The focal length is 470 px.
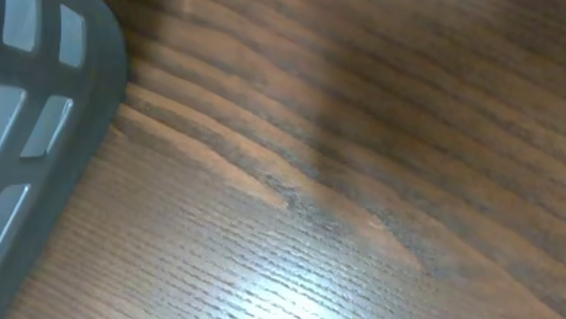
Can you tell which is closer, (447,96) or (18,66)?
(18,66)

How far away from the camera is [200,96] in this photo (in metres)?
0.209

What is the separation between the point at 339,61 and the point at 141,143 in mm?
92

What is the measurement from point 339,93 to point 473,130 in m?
0.056

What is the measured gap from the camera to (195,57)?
8.28 inches

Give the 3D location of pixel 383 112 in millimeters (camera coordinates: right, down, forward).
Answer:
(41, -19, 190)

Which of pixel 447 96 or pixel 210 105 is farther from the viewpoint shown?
pixel 210 105

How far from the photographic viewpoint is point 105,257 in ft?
0.718

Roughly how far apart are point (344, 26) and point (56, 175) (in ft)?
0.417

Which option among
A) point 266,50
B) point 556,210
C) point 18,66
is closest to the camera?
point 18,66

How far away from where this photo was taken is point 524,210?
176 millimetres

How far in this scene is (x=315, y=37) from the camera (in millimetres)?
198

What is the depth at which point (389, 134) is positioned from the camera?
189 millimetres

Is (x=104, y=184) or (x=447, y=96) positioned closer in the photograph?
(x=447, y=96)

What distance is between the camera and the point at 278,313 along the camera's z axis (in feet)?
0.653

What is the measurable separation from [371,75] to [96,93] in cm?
10.5

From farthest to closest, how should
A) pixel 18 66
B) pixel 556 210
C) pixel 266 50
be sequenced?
pixel 266 50 > pixel 556 210 > pixel 18 66

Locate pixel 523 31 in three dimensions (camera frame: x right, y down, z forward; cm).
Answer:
(9.4, -5.1, 17.8)

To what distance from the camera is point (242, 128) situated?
0.671 feet

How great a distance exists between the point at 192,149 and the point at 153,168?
0.020 metres

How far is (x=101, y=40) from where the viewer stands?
0.609 feet

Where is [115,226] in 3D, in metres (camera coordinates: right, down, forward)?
(-0.073, 0.030, 0.218)

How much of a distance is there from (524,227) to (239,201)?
4.63 inches
